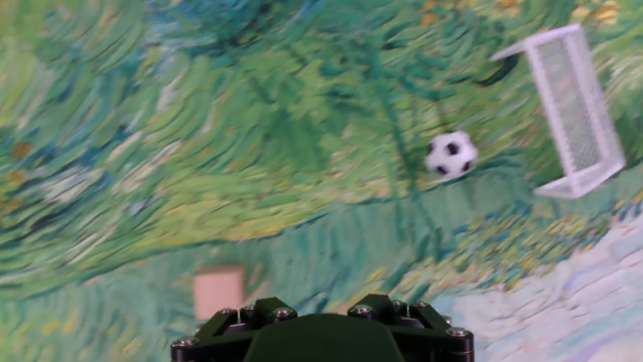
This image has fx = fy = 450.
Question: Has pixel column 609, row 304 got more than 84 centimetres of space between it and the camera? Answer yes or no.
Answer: no

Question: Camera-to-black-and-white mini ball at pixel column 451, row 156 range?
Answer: 32.6 centimetres

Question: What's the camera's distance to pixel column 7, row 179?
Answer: 34.0 centimetres

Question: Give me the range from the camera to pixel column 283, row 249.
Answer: 35.6 centimetres

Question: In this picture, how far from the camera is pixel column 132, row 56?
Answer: 34.2 centimetres

